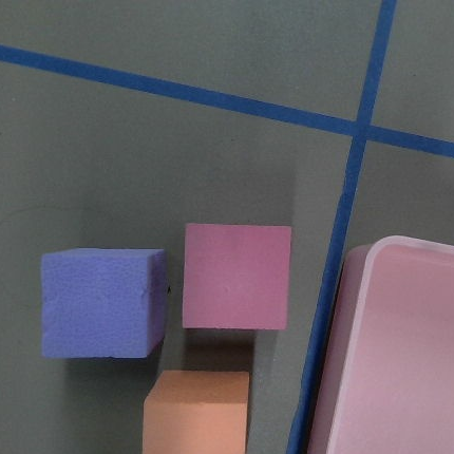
From the camera's own point of view, is the purple cube at 105,296 toward its left or right?

Left

With image rows numbered from the top starting at zero, is the row number of the orange cube at 193,409 larger than that of the pink cube at 235,273?

Yes

To wedge a folded napkin into the gap between the purple cube at 105,296 and the orange cube at 193,409, which side of the orange cube at 193,409 should it go against, from the camera's view: right or left?

Left

